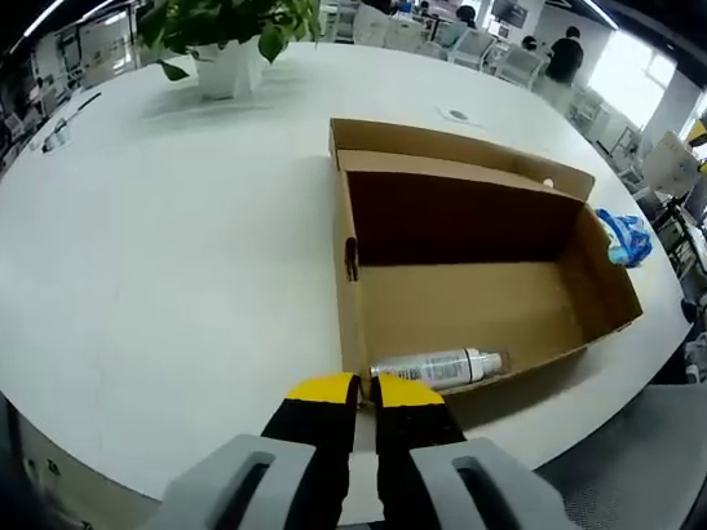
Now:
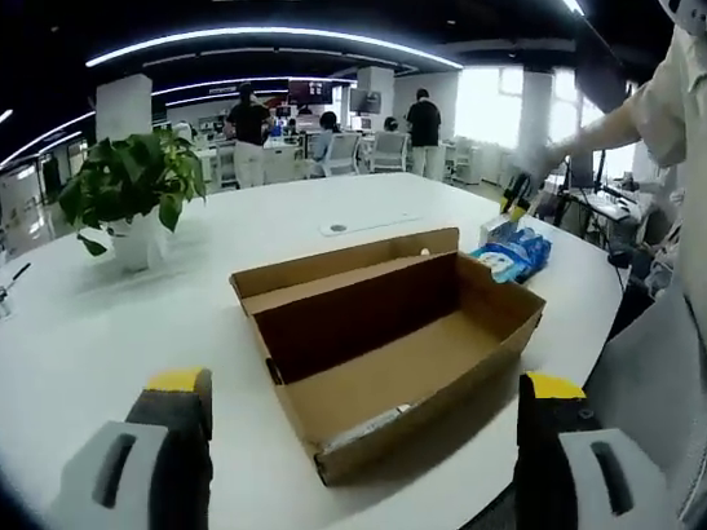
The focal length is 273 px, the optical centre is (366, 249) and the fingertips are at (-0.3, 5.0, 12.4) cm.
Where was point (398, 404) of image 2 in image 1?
[467, 346]
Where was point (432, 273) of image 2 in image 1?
[549, 210]
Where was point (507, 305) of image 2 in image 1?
[607, 295]
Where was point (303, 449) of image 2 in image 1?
[341, 351]
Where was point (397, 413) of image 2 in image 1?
[464, 359]
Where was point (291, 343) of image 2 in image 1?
[376, 217]
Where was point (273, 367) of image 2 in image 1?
[352, 251]
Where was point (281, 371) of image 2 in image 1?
[359, 257]
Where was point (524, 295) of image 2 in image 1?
[628, 293]
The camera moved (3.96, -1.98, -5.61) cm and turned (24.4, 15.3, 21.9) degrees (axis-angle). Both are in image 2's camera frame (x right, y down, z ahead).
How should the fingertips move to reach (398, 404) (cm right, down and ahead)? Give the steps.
Same point in image 1: (467, 346)
Lens distortion: too large to triangulate
Depth: about 25.0 cm
Right of the camera: about 3.3 cm
Down from the camera: about 16.1 cm
From the fingertips = (right, down, depth) - fingertips = (3.3, 16.1, 25.0) - (-0.3, 5.0, 12.4) = (3.6, 11.1, 12.6) cm
Between the fingers? no
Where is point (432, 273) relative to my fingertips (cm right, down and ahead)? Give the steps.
Same point in image 1: (549, 210)
Lens distortion: too large to triangulate
Depth: about 36.4 cm
Right of the camera = (x - centre x) * depth / focal length = (432 - 366) * 36.4 / 273 = 8.8 cm
Down from the camera = (y - centre y) * depth / focal length = (273 - 249) * 36.4 / 273 = 3.2 cm
From the fingertips = (right, down, depth) - fingertips = (8.8, 3.2, 36.4) - (-0.3, 5.0, 12.4) = (9.1, -1.8, 24.0) cm
Between the fingers? no
